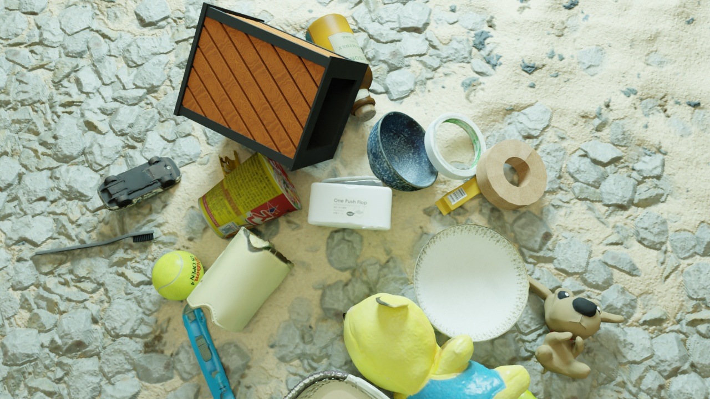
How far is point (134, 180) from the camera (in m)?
0.702
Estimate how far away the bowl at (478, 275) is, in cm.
65.9
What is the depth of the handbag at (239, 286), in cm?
64.6
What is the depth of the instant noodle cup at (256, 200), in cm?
68.7
